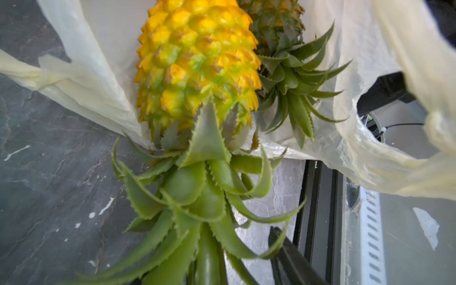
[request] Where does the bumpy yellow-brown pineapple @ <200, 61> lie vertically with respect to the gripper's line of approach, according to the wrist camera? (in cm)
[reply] up 8.6
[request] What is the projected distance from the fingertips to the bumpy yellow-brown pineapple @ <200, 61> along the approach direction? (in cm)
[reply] 3.5
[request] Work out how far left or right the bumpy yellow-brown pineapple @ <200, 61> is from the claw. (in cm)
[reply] left 1.4
